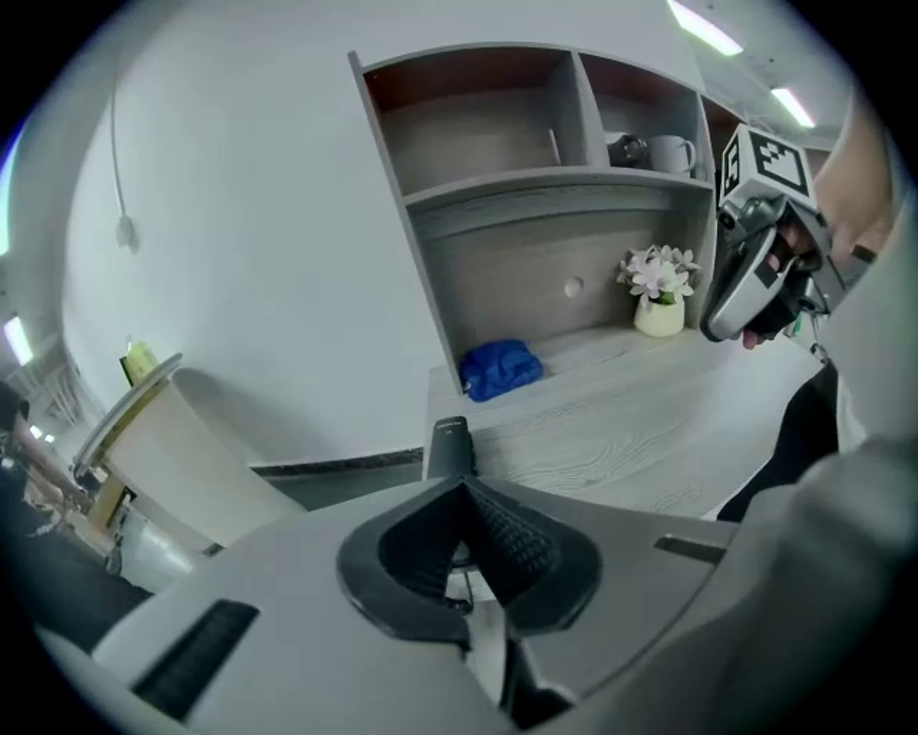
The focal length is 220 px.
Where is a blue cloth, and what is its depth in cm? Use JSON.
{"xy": [492, 368], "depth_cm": 39.7}
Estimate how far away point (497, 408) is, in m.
0.371
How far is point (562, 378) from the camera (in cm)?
38.7
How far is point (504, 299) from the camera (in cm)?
45.8
